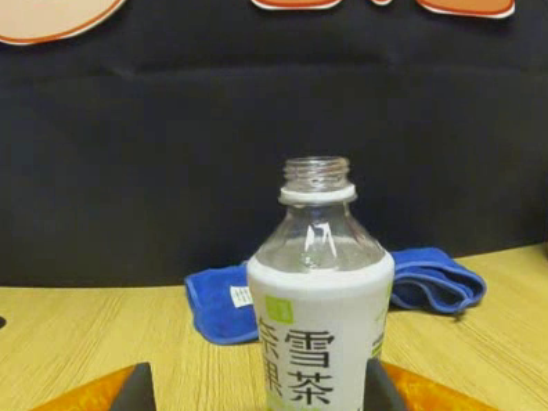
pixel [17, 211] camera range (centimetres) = 48.1
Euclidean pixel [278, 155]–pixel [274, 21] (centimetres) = 17.3
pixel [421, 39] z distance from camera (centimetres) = 47.5
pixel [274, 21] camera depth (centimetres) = 45.2
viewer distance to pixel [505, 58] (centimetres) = 50.1
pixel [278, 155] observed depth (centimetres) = 49.5
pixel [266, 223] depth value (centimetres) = 51.6
